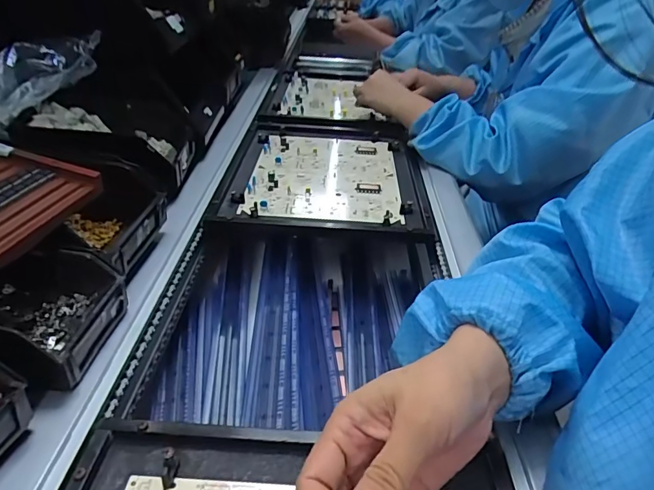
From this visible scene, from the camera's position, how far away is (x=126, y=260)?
0.419 m

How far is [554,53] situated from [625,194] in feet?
1.336

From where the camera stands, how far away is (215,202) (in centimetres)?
57.1

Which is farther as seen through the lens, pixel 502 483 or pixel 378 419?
pixel 502 483

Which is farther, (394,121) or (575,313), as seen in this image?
(394,121)

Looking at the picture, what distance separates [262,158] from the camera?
2.352 ft

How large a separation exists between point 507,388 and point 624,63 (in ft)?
1.635

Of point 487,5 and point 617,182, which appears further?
point 487,5

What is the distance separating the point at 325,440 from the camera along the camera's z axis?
9.35 inches

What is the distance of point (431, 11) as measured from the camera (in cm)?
121.7

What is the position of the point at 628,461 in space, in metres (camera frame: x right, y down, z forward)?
(0.137, 0.098, 0.205)

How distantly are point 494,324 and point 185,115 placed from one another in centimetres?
53.8

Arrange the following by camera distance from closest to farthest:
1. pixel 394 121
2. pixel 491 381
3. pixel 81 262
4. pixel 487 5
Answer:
pixel 491 381
pixel 81 262
pixel 394 121
pixel 487 5

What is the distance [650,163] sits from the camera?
0.300m

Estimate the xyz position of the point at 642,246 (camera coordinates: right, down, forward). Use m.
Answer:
(0.196, 0.001, 0.280)

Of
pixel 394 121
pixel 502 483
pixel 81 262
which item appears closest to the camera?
pixel 502 483

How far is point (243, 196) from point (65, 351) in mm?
318

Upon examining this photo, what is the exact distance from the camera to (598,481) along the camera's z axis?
214 millimetres

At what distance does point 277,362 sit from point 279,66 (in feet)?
2.953

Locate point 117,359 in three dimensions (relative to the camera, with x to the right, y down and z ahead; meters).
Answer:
(-0.167, 0.092, 0.366)

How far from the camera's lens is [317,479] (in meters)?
0.224

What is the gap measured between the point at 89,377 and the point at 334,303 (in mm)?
300

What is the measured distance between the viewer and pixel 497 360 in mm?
269
